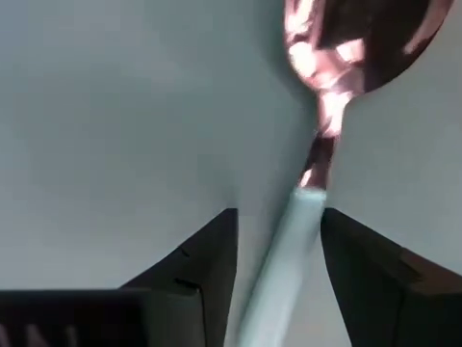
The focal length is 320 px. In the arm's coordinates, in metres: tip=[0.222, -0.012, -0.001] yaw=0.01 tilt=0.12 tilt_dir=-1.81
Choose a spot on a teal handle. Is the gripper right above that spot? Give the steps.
Teal handle: pixel (288, 260)
Spot straight below the gripper: (288, 225)
Gap right in the picture ~ 0.000 m
Gap up in the picture ~ -0.013 m
Picture right, in the arm's axes = (cos(yaw), sin(yaw)) = (cos(0.01), sin(0.01)) = (1.000, 0.010)
Picture up, in the arm's axes = (-sin(yaw), cos(yaw)) = (-0.010, 1.000)
Move = gap right * picture right + gap up * picture up = 0.000 * (1.000, 0.010) + (-0.013) * (-0.010, 1.000) = (0.000, -0.013) m
New position = tip + move = (0.222, -0.012) + (0.000, -0.013) = (0.222, -0.025) m
Length of the move = sqrt(0.000**2 + (-0.013)**2) = 0.013 m
Lined up (within 0.02 m)? 0.013 < 0.02, so yes
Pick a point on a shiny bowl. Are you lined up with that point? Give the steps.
Shiny bowl: pixel (365, 40)
Spot straight below the gripper: (288, 225)
Gap right in the picture ~ 0.017 m
Gap up in the picture ~ 0.060 m
Picture right, in the arm's axes = (cos(yaw), sin(yaw)) = (cos(0.01), sin(0.01)) = (1.000, 0.010)
Picture up, in the arm's axes = (-sin(yaw), cos(yaw)) = (-0.010, 1.000)
Move = gap right * picture right + gap up * picture up = 0.017 * (1.000, 0.010) + 0.060 * (-0.010, 1.000) = (0.016, 0.060) m
New position = tip + move = (0.222, -0.012) + (0.016, 0.060) = (0.238, 0.048) m
Length of the move = sqrt(0.016**2 + 0.060**2) = 0.062 m
Lined up (within 0.02 m)? 0.062 >= 0.02, so no
